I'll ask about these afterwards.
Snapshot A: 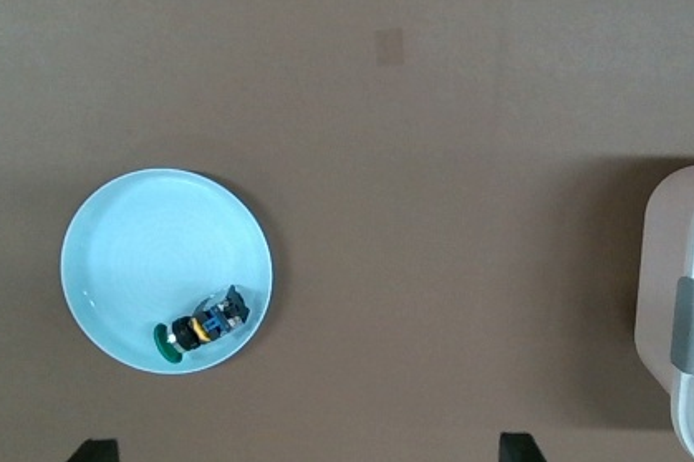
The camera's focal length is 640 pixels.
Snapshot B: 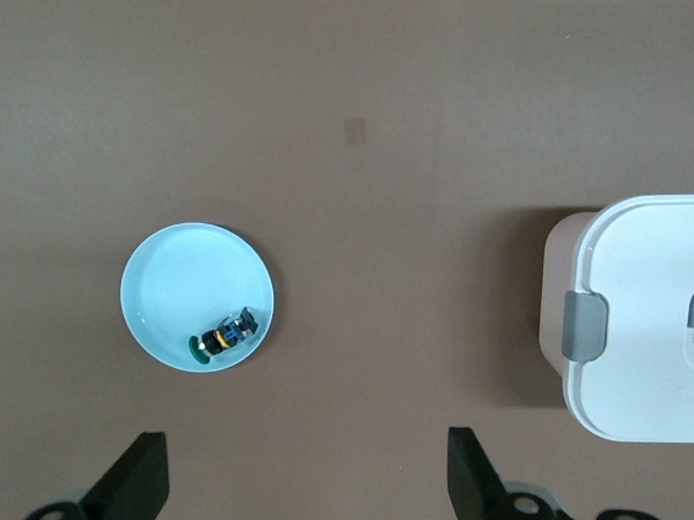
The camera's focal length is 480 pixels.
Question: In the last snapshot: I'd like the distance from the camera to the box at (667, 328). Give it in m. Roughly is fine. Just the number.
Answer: 0.44

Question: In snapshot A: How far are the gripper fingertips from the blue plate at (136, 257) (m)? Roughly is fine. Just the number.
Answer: 0.44

